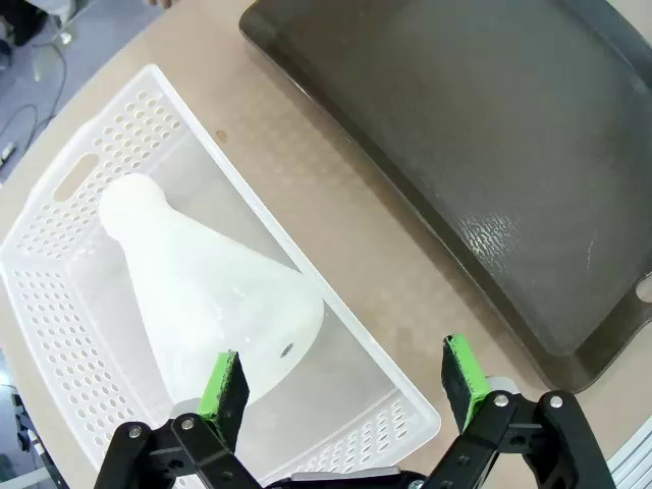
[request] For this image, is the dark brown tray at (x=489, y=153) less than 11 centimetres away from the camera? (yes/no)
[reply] No.
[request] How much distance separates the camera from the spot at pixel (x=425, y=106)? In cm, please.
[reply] Around 25.0 centimetres.
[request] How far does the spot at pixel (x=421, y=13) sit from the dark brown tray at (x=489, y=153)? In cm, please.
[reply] Roughly 13.7 centimetres in a straight line.
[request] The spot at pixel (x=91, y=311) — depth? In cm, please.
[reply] 27.6 centimetres from the camera.
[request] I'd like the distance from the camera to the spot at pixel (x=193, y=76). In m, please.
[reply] That's 0.290 metres.
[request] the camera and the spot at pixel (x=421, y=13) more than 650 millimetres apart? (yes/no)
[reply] No.
